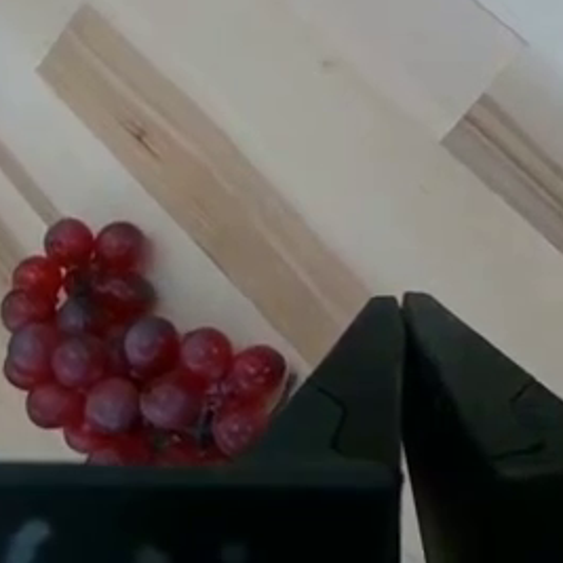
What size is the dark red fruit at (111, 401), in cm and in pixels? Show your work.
Real span ≈ 1.7 cm
Edge pixels: (111, 378), (111, 433)
Span in the image = 433 - 378 = 55 px
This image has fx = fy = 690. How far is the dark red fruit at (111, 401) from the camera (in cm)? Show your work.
Distance from the camera = focal length × real span / span in the image = 690 × 1.7 / 55 = 21.3 cm
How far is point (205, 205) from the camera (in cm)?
26.0
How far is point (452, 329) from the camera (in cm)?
9.2
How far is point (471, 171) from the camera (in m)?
0.23
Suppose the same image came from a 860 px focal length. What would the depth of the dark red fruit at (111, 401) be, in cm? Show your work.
Distance from the camera = focal length × real span / span in the image = 860 × 1.7 / 55 = 26.6 cm
